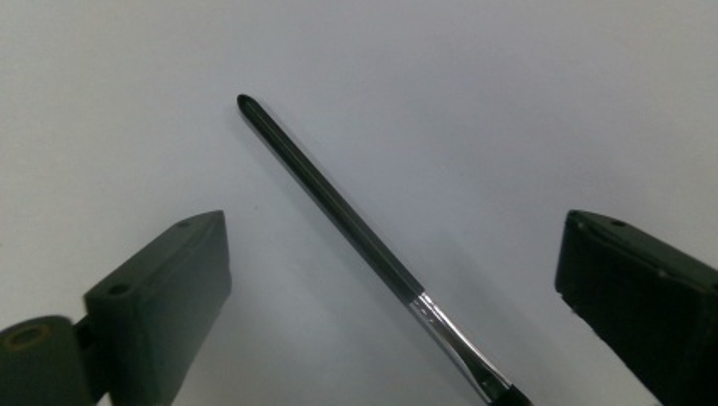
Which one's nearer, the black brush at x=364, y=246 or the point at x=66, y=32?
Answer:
the black brush at x=364, y=246
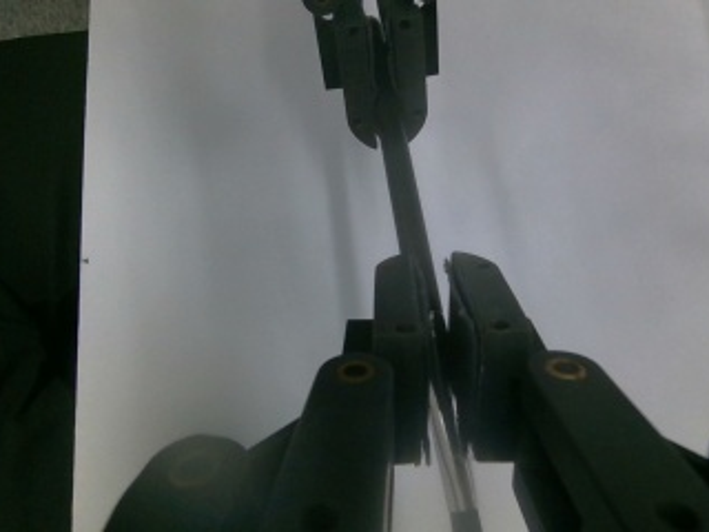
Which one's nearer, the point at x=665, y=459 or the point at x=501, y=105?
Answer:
the point at x=665, y=459
